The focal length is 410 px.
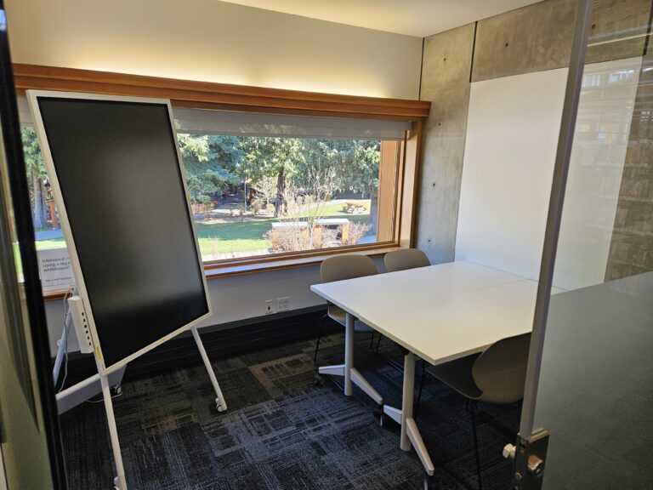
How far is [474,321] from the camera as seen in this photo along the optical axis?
2225 millimetres

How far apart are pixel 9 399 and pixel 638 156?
134 cm

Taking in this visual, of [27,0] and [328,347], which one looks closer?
[27,0]

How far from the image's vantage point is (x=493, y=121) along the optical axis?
3.24 metres

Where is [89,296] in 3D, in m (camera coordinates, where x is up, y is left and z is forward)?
(-0.24, 1.09, 1.87)

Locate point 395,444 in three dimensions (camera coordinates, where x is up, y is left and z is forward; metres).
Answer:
(-1.15, -0.40, 2.35)

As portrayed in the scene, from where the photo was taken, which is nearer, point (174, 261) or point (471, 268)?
point (174, 261)

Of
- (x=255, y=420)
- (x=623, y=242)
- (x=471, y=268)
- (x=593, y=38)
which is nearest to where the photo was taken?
(x=593, y=38)

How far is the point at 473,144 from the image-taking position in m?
3.43

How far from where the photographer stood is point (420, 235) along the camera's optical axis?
13.3 ft

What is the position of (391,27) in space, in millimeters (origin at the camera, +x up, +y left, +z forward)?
(1861, -557, 3500)

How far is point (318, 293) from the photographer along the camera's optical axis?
8.75 ft

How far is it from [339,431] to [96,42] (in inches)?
112

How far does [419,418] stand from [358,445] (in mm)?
467

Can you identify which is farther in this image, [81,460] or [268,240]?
[268,240]

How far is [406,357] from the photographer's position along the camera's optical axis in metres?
2.25

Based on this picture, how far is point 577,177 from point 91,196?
1.94 meters

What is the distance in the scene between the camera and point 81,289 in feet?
6.01

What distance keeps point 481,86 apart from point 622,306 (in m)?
2.69

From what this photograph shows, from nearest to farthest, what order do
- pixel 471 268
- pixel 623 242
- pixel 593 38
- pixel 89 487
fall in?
1. pixel 593 38
2. pixel 623 242
3. pixel 89 487
4. pixel 471 268

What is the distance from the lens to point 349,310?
2383 mm

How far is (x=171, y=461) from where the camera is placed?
221 centimetres

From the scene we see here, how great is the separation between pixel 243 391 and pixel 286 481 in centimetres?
89
